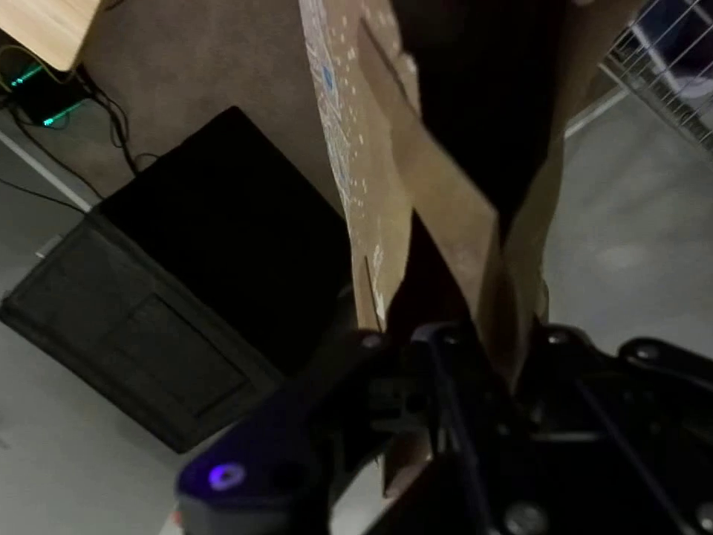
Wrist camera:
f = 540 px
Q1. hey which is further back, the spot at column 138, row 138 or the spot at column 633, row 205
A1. the spot at column 138, row 138

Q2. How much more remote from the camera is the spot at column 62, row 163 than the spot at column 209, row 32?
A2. ~37 cm

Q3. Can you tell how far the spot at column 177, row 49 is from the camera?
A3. ~173 cm

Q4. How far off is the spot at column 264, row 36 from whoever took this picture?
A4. ~164 cm

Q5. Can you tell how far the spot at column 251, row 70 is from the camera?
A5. ~171 cm

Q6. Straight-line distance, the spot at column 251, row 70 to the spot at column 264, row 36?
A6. ~12 cm

